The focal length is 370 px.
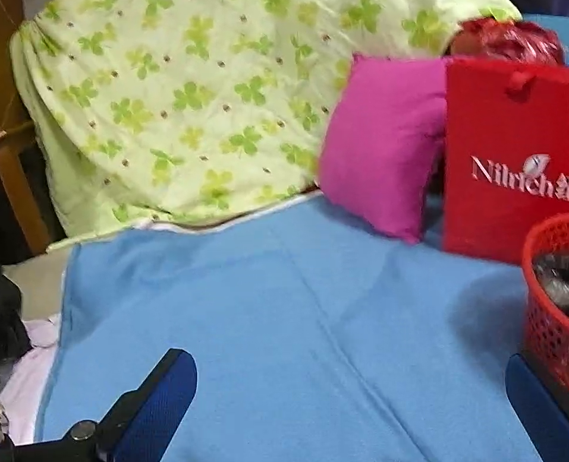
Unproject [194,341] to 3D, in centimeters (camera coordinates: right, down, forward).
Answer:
(-14.8, 17.3, 55.2)

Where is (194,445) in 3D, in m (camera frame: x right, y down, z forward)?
(-0.121, 0.256, 0.380)

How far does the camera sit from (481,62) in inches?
18.07

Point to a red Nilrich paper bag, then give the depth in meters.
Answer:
(552, 161), 0.379 meters

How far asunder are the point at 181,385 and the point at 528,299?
39.2 cm

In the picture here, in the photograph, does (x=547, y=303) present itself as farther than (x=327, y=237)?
No

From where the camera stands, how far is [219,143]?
1.077 meters

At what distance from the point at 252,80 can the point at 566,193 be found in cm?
94.1

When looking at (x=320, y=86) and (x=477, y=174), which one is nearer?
(x=477, y=174)

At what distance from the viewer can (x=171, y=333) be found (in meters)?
0.585

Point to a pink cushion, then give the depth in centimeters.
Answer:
(385,149), 64.2 centimeters

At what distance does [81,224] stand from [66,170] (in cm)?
18.6

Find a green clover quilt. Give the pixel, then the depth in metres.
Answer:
[230,66], 1.054 metres

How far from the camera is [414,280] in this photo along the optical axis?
55.1 centimetres

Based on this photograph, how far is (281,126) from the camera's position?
110.0cm

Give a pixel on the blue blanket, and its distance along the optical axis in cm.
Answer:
[290,351], 48.3 cm

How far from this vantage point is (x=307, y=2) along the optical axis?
829 mm

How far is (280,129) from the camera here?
109.7cm

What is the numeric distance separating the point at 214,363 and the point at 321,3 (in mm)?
860

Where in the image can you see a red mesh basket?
(558, 339)

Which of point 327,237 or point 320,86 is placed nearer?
point 327,237

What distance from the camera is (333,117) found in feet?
2.690
